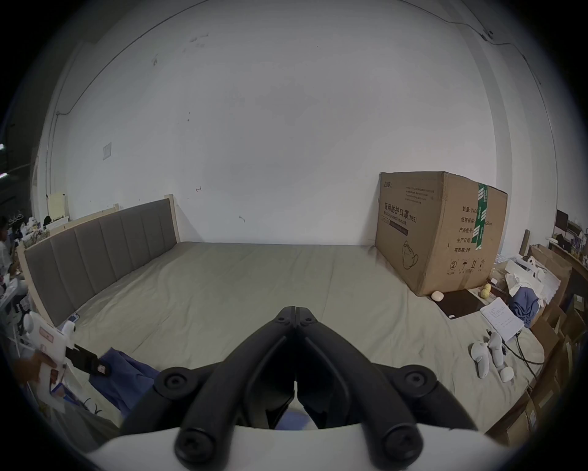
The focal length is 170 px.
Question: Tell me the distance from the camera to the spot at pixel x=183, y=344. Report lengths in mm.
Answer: 375

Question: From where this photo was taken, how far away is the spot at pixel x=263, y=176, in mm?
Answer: 1082

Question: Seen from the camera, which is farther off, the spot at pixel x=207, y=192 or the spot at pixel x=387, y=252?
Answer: spot at pixel x=207, y=192

